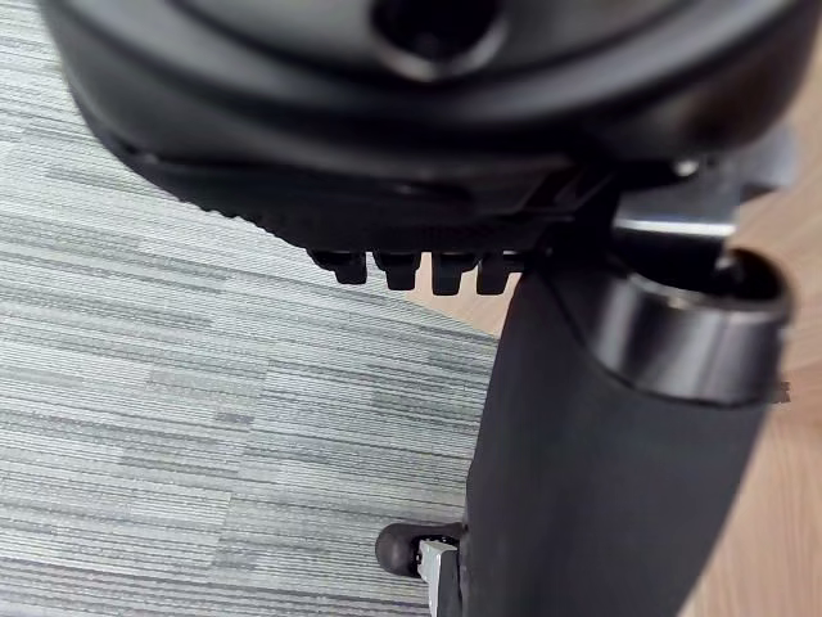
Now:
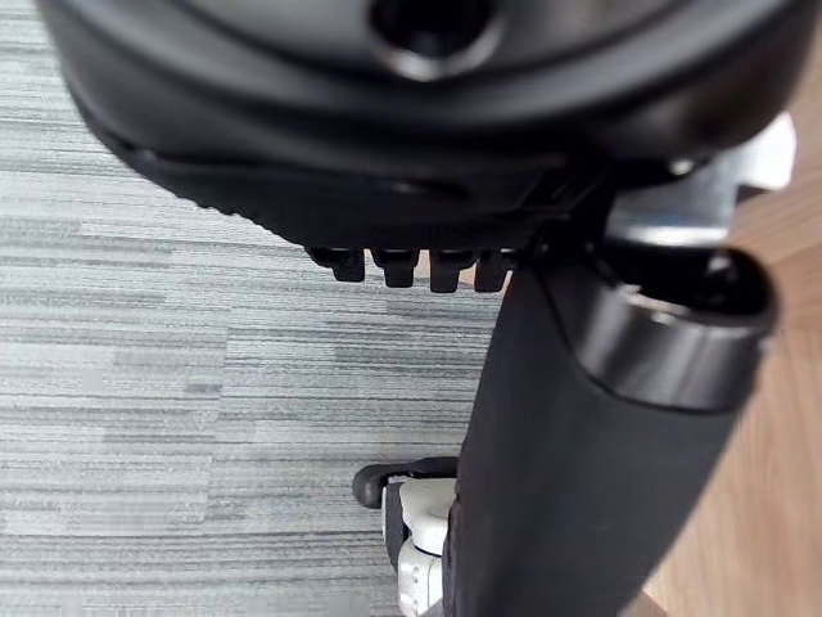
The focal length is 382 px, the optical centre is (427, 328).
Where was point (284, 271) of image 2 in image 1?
[332, 311]
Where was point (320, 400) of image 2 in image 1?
[352, 445]
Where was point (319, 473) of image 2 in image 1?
[341, 526]
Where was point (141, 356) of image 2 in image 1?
[177, 377]
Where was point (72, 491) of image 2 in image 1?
[74, 515]
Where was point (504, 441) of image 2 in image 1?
on the gripper
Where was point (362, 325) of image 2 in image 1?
[403, 373]
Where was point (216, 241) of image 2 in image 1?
[271, 274]
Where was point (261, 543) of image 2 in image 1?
[268, 600]
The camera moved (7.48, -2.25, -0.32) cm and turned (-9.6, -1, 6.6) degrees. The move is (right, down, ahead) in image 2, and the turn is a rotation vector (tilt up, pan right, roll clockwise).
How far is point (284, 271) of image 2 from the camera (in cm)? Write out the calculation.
Same point in image 1: (332, 311)
Lens distortion: small
Without the rotation = (332, 311) rotated by (9.6, 1, -6.6) degrees = (332, 257)
Disparity in x = 332 - 284 = 48 px
Pixels from centre = 332 - 427 = -95 px
Depth = (focal length * move right - pixels from centre * move ahead) / disparity = (382 * 7.48 - (-95) * (-0.32)) / 48 = (2857.36 - 30.4) / 48 = 2826.96 / 48 = 58.9 cm
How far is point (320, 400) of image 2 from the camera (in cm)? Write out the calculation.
Same point in image 1: (352, 445)
Lens distortion: small
Without the rotation = (352, 445) rotated by (9.6, 1, -6.6) degrees = (371, 385)
Disparity in x = 371 - 320 = 51 px
Pixels from centre = 371 - 427 = -56 px
Depth = (focal length * move right - pixels from centre * move ahead) / disparity = (382 * 7.48 - (-56) * (-0.32)) / 51 = (2857.36 - 17.92) / 51 = 2839.44 / 51 = 55.7 cm
